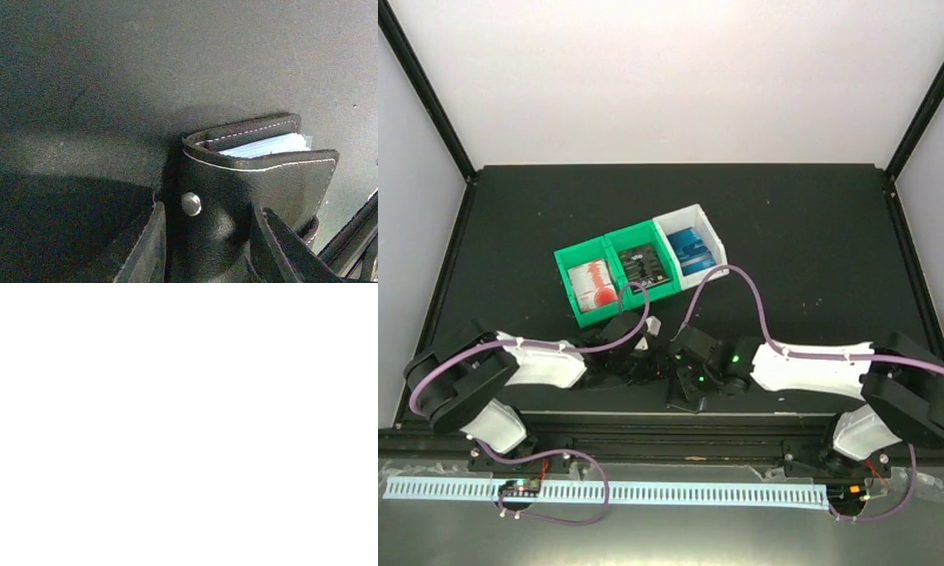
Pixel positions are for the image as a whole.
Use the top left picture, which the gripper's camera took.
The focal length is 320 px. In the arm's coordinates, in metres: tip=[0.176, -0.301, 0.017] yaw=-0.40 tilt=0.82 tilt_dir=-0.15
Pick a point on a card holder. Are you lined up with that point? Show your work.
Card holder: at (263, 178)
Spot straight below the gripper: (207, 223)
Offset right in the picture ≈ 0.011 m
Offset up in the picture ≈ 0.015 m
Picture right, in the arm's axes = (cos(yaw), sin(yaw)) = (cos(-0.40), sin(-0.40)) = (0.921, -0.389)
Picture up, in the arm's axes = (-sin(yaw), cos(yaw)) = (0.389, 0.921)
Move = offset right × picture right + offset up × picture up = 0.011 × (0.921, -0.389) + 0.015 × (0.389, 0.921) = (0.016, 0.010) m
Goal = tip + move = (0.176, -0.301) + (0.016, 0.010) = (0.192, -0.291) m
Length of the move = √(0.016² + 0.010²) = 0.019 m
Lined up (within 0.02 m)? 0.019 < 0.02, so yes
